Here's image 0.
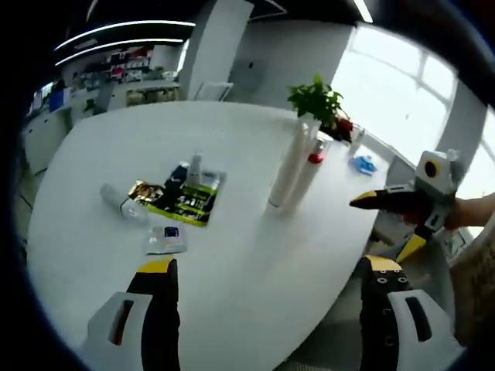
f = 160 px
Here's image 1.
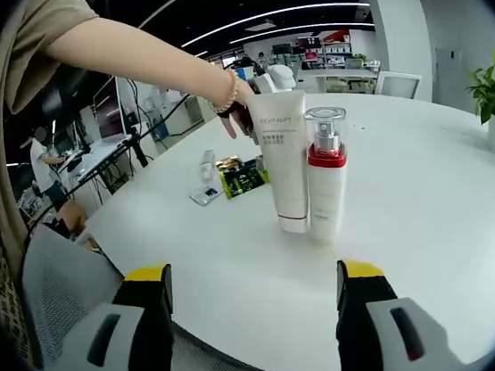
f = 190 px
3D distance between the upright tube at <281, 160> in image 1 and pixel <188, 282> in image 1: 20.2 cm
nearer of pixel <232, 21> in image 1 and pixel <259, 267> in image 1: pixel <259, 267> in image 1
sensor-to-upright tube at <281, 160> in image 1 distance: 19.3 cm
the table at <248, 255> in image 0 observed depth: 23.3 cm
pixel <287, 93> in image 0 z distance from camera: 226.2 cm
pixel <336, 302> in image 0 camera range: 19.9 cm
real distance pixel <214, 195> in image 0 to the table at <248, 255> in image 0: 13.4 cm
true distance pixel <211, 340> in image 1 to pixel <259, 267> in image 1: 11.2 cm
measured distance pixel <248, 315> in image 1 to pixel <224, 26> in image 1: 553.4 cm
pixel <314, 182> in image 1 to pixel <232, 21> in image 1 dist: 537.0 cm
